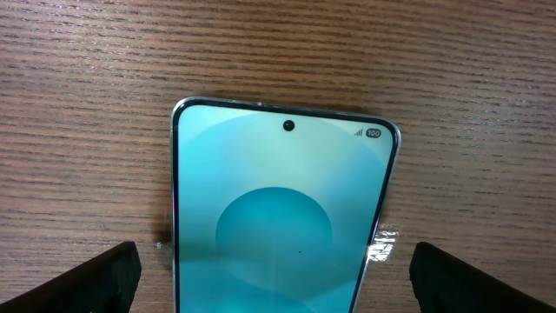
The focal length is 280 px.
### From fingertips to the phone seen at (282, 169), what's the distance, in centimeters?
3.0 centimeters.

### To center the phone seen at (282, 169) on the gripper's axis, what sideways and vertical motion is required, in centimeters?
Right 0.2 centimeters, then up 2.9 centimeters.

